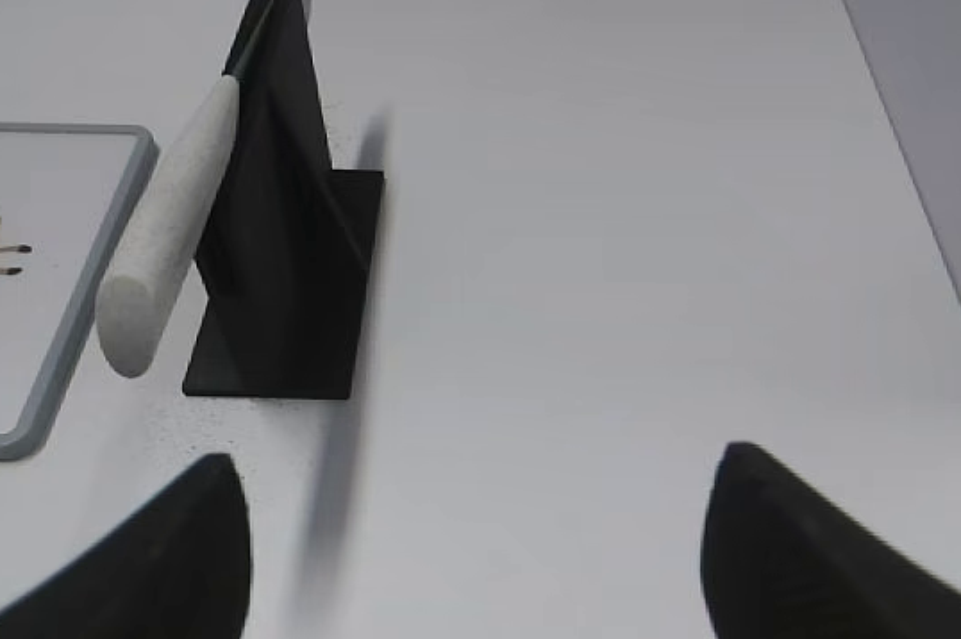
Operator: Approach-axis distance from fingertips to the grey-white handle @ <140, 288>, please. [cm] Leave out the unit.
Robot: 14.4
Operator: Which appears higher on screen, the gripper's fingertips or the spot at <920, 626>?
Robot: the gripper's fingertips
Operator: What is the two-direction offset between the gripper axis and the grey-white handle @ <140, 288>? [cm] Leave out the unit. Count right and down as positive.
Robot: (-9.8, 2.1)
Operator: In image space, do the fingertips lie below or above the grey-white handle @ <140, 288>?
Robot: below
